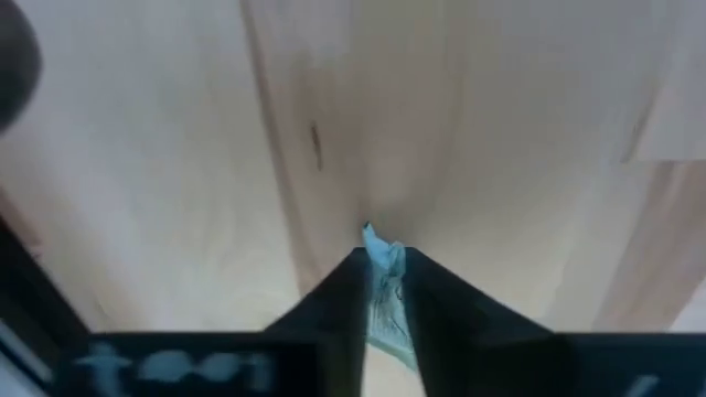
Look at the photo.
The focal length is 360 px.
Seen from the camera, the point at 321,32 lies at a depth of 8 cm.
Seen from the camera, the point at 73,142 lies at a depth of 10 cm.
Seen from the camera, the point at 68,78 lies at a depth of 9 cm.
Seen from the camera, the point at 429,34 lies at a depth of 8 cm.
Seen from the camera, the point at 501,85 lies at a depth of 8 cm.
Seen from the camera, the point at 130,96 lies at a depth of 9 cm.
